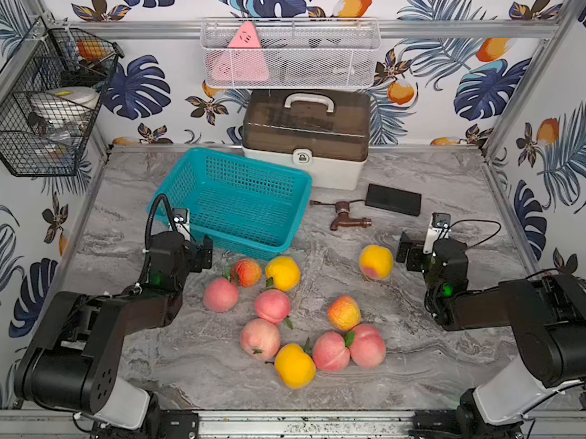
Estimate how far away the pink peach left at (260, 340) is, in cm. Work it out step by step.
Endpoints: (260, 318), (260, 361)
Real span ≈ 8.6 cm
Apparent span = 361 - 318 = 43 px
Focal length ≈ 410 px
Distance = focal length × real span / apparent span = 410 × 8.6 / 43 = 82.0 cm
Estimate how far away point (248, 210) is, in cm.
109.3
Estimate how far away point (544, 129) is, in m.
1.035
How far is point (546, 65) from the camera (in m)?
1.002
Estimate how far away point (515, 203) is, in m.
1.150
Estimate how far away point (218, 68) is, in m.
0.919
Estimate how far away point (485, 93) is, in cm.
113.1
